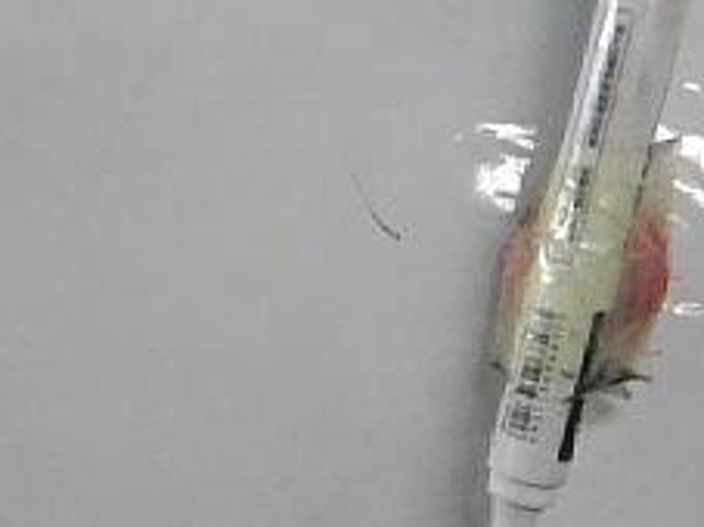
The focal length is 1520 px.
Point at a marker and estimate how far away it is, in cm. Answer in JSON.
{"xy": [587, 212], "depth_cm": 26.0}
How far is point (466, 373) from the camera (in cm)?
28.7
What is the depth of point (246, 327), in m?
0.29
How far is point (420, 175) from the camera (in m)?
0.28
